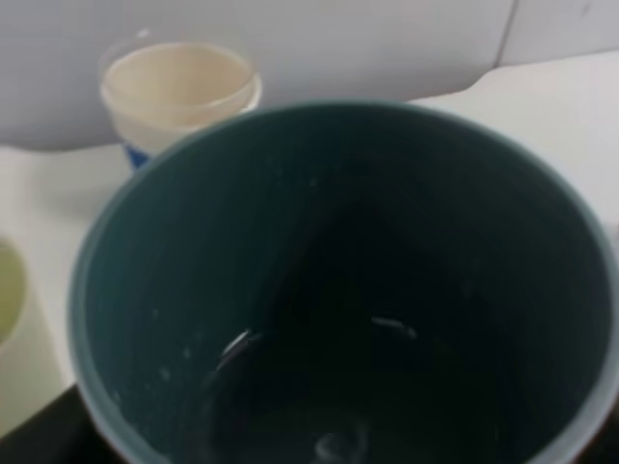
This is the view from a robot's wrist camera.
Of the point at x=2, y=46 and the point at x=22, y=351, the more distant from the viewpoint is the point at x=2, y=46.
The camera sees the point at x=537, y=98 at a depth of 0.491 meters.
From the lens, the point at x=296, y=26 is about 0.421 meters away.
